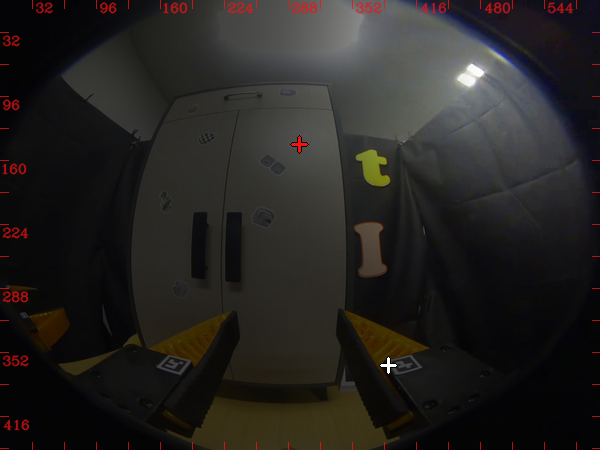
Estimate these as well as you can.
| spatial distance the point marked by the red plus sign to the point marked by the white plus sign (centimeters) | 49.6 |
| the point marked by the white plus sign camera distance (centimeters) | 6.0 |
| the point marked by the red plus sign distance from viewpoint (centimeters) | 45.8 |
